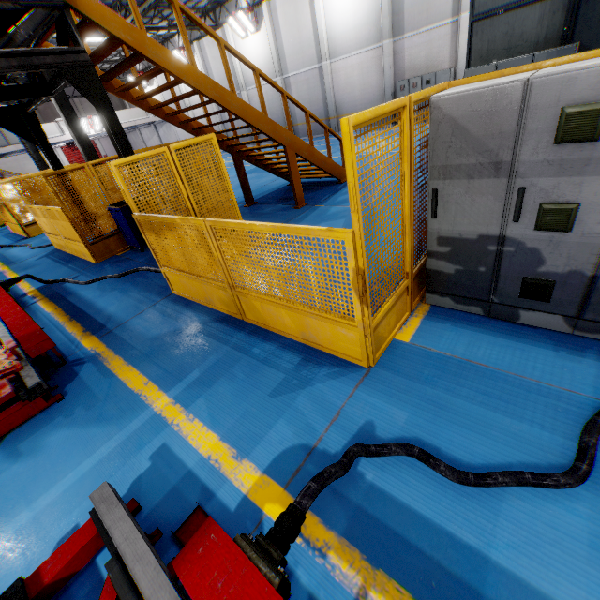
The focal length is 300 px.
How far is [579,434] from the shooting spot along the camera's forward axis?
218 cm

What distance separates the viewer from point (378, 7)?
15875 millimetres

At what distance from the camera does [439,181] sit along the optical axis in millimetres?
2887

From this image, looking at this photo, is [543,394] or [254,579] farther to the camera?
[543,394]

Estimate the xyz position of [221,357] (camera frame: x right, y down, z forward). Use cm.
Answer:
(-97, 72, 373)

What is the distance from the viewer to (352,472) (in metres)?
2.29

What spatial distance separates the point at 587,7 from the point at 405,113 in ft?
25.4

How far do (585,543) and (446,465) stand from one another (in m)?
0.75

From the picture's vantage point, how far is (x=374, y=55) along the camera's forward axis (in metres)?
17.2

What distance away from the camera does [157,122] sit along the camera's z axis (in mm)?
32875

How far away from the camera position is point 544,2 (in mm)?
6504

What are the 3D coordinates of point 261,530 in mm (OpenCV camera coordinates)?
(-273, 1612, 2102)

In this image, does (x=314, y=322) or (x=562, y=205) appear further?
(x=314, y=322)

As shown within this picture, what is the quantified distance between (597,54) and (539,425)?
294 cm

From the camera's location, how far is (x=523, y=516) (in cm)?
187

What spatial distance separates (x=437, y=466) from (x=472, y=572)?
0.56 metres

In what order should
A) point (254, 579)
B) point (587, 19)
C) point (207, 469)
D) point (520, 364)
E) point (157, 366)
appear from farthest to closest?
point (587, 19) → point (157, 366) → point (520, 364) → point (207, 469) → point (254, 579)

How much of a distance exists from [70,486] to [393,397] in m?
3.02

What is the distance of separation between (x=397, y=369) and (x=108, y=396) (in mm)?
3348

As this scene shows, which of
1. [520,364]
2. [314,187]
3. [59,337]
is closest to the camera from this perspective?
[520,364]

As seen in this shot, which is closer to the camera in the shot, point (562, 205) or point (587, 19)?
point (562, 205)

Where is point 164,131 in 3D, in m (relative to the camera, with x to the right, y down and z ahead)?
(-15.07, -18.72, 33.38)

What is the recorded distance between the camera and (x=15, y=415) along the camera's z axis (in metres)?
3.35
